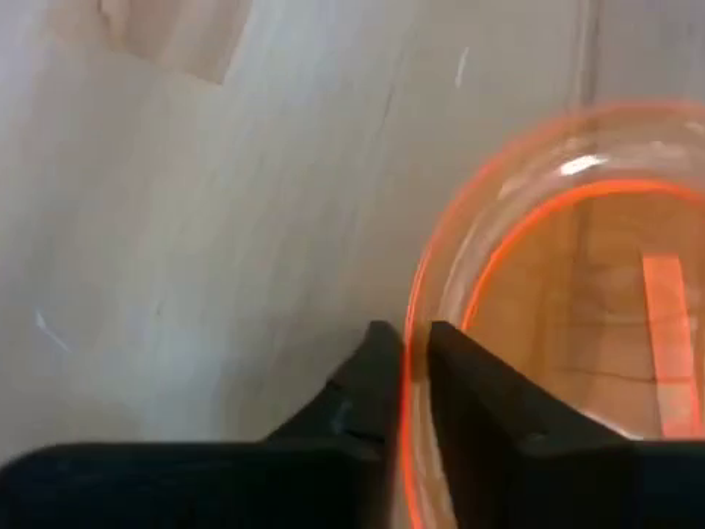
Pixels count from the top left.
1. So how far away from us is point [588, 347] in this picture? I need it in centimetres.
About 10.9 centimeters
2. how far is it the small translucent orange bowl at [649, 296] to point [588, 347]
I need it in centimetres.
About 2.2 centimeters
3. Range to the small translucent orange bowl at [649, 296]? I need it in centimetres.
About 11.4 centimeters
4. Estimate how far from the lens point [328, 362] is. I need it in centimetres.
About 10.1 centimeters
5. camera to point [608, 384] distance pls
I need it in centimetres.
About 10.9 centimeters
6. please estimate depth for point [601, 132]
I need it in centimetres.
About 12.2 centimeters
